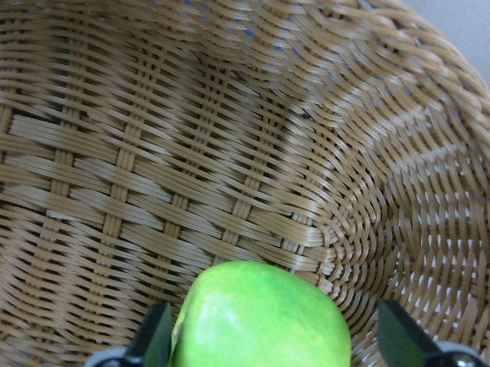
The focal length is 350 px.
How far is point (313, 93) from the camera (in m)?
0.183
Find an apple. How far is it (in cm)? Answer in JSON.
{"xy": [249, 313], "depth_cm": 14.3}
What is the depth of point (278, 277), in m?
0.162
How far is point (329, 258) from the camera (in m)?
0.202
